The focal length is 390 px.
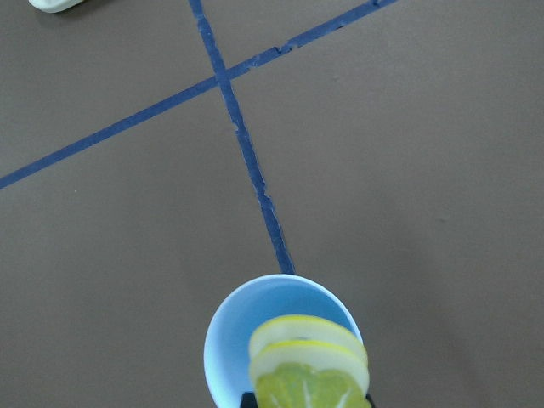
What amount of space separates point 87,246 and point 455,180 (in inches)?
11.04

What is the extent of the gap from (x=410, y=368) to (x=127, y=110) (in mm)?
288

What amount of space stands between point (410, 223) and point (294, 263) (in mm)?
82

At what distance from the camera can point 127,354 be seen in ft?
0.962

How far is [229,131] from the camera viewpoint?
303 mm

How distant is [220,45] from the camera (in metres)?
0.319

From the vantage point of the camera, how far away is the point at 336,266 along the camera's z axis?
0.874 feet

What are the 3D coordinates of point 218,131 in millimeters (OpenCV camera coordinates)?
(-42, -56, 306)

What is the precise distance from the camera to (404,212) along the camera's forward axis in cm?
26.1

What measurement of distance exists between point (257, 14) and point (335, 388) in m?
0.289

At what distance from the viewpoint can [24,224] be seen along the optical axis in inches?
13.27

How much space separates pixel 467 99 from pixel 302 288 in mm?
170

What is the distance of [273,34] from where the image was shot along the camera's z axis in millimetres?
308

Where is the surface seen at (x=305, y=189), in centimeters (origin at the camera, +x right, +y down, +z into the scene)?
(2.3, -1.0, 28.1)

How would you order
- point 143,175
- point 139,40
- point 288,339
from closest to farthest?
point 288,339 → point 143,175 → point 139,40

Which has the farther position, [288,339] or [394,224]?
[394,224]

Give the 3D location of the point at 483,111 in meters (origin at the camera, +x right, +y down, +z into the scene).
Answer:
(0.139, -0.060, 0.260)

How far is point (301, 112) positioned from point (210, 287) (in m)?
0.145

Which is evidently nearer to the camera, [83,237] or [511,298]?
[511,298]

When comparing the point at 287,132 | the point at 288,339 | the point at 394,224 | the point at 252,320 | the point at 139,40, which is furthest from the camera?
the point at 139,40

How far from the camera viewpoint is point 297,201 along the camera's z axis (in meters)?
0.281

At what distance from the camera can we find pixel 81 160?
33.3 cm

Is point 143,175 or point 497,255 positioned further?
point 143,175
